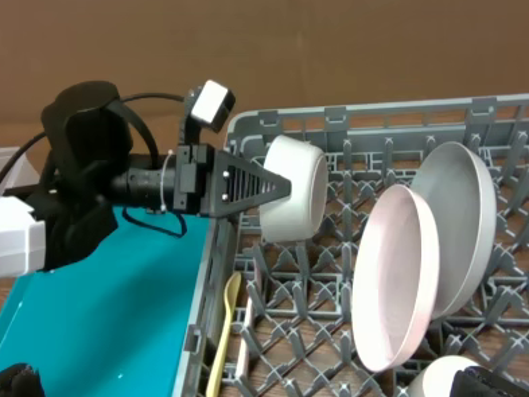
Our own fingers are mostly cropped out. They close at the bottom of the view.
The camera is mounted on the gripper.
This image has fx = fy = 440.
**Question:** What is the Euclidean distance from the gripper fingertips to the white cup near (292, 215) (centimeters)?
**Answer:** 36.1 cm in a straight line.

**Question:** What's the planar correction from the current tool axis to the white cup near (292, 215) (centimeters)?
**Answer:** Shift 4.6 cm to the right and 10.4 cm down.

